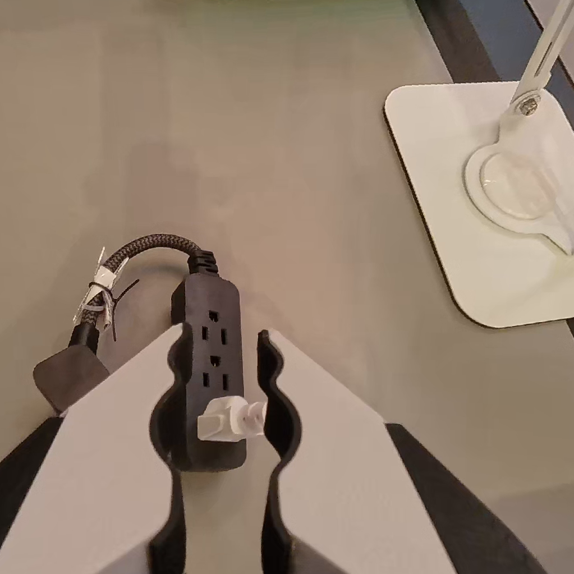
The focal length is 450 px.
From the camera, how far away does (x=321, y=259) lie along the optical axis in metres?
0.347

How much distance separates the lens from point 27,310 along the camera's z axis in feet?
0.894

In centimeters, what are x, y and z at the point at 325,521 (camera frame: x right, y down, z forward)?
(0.6, 3.8, 6.8)

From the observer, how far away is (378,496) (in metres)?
0.075

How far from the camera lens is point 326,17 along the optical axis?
47.5 cm

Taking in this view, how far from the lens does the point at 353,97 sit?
43.5 cm

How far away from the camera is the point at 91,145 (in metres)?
0.347

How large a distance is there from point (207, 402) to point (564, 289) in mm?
292

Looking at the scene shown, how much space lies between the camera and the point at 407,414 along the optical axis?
0.995 feet

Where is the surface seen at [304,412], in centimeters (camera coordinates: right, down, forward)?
(0.3, 2.8, 9.5)

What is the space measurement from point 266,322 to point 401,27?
1.088 feet

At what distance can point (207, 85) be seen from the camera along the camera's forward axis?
0.402 m

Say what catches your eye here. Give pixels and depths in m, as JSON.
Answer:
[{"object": "black power strip", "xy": [211, 350], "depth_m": 0.257}, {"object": "white plug", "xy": [223, 423], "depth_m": 0.209}]
